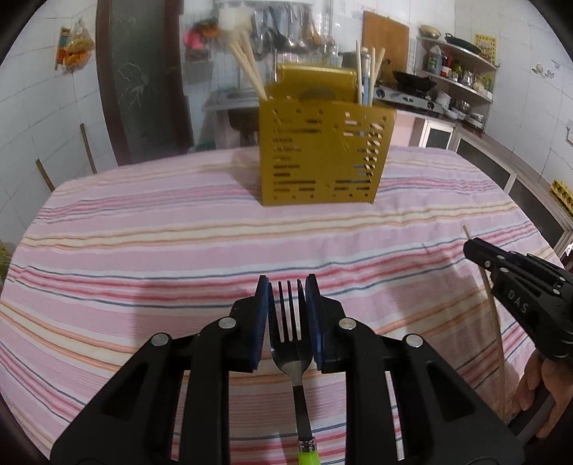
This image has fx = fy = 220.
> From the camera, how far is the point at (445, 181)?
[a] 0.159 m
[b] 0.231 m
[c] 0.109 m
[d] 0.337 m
d
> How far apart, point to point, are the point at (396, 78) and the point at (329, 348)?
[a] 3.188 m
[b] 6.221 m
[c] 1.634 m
c
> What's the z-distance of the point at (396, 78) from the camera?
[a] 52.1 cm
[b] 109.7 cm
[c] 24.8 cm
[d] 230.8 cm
b
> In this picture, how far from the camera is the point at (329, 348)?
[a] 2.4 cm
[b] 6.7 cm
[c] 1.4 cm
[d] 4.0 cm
b
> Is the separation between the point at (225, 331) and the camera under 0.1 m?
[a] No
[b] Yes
b
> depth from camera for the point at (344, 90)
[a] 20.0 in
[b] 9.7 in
b
